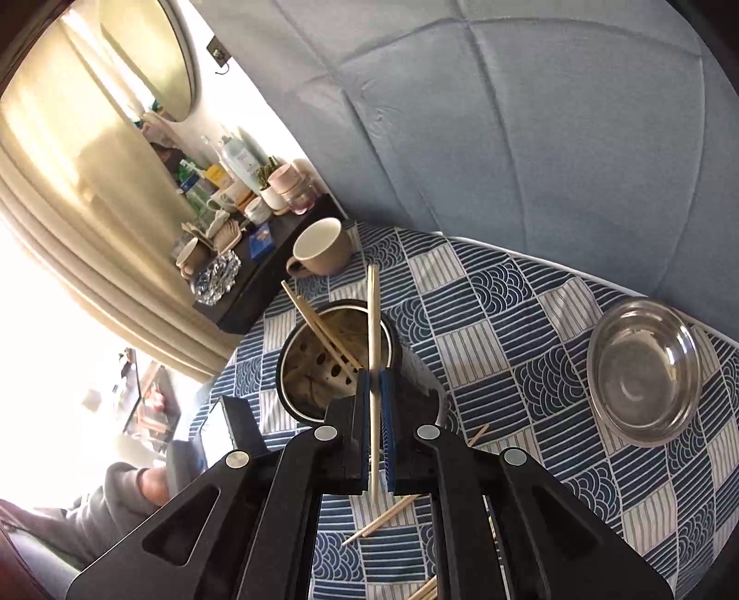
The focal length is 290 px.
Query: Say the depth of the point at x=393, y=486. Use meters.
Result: 0.067 meters
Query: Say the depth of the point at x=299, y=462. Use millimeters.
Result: 66 millimeters
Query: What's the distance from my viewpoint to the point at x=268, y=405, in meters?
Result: 0.416 meters
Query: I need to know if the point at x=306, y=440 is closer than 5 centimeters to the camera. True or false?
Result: false
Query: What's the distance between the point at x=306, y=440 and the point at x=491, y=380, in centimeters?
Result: 28.0 centimeters
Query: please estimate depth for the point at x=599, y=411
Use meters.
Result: 0.189 meters
